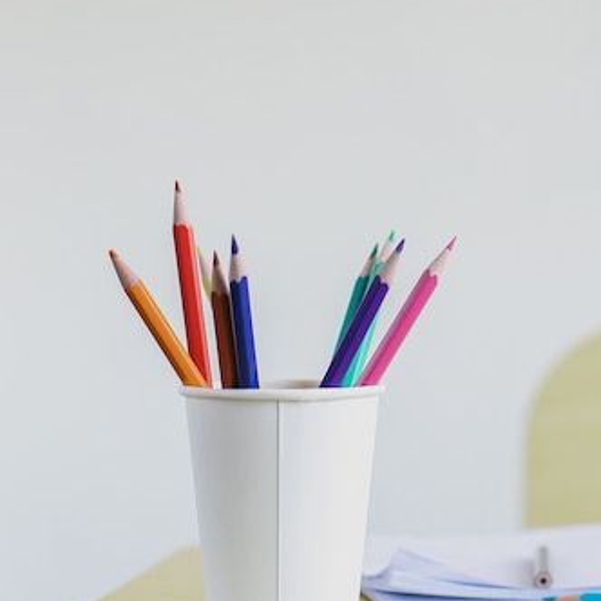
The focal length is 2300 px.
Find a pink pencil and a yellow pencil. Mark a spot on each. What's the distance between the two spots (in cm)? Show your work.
Pink pencil: at (404, 319), depth ≈ 90.6 cm
Yellow pencil: at (158, 324), depth ≈ 88.6 cm
Difference in the image plane ≈ 9.3 cm
Depth difference = 90.6 − 88.6 = 2.0 cm
Distance = √(difference in the image plane² + depth difference²) = √(9.3² + 2.0²) = 9.5 cm
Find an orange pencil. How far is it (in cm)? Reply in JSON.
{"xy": [190, 286], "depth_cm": 89.8}
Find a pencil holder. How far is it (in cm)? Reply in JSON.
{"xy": [281, 507], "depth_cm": 89.2}
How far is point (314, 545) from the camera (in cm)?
89.8
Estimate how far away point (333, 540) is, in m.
0.904
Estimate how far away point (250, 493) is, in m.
0.892
